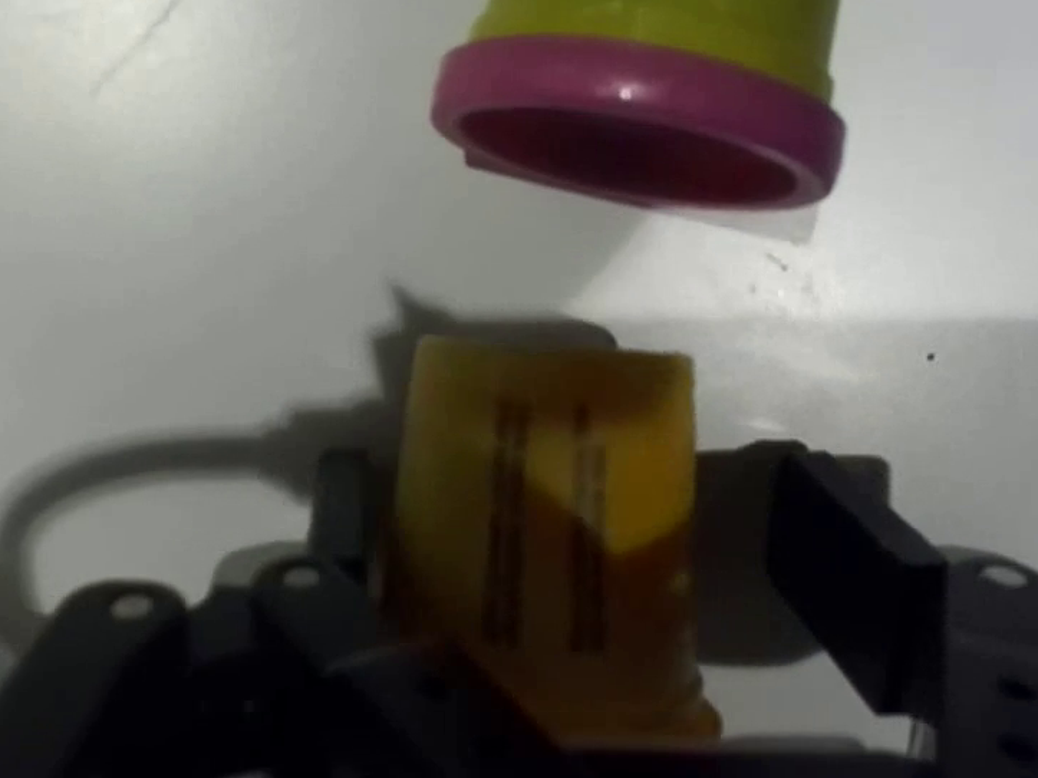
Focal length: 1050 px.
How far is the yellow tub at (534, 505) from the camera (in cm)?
14.1
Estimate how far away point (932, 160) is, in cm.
15.8
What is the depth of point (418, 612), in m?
0.140
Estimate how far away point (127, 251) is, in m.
0.164
